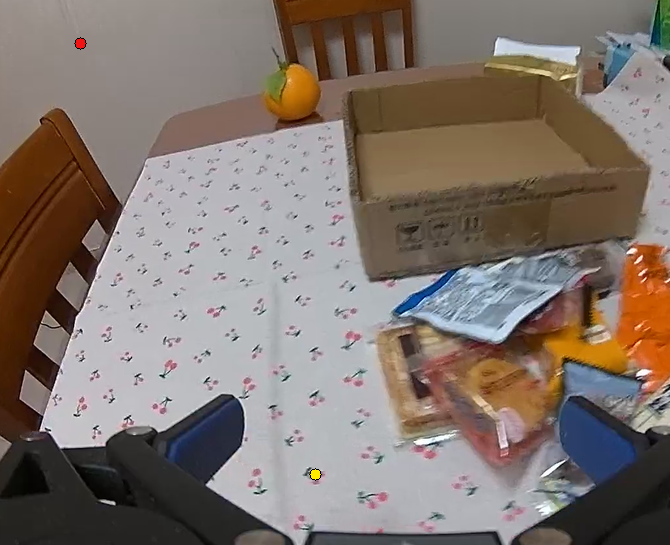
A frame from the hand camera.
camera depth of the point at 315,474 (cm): 28
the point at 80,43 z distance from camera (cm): 123
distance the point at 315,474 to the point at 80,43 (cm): 148
